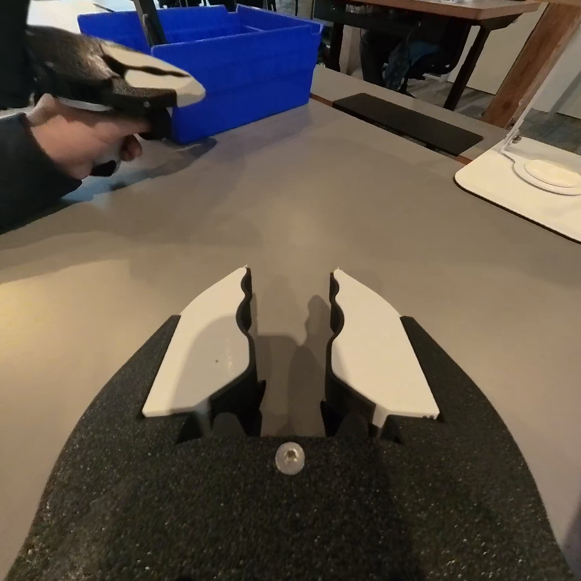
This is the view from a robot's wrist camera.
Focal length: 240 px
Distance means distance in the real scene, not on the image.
how far apart the spot at pixel (176, 320) and the spot at pixel (532, 463)
Round it.
=> 21 centimeters
how far is it the spot at pixel (578, 36) to the spot at pixel (295, 367)
Round it.
=> 376 centimeters
From this vantage point, how far off is the spot at pixel (234, 103)? Round it.
=> 36 centimeters
What's the distance from my viewpoint to the spot at pixel (532, 463)? Round it.
=> 14 centimeters
Could you estimate how far the spot at pixel (448, 5) is from the camera? Round it.
=> 110 centimeters
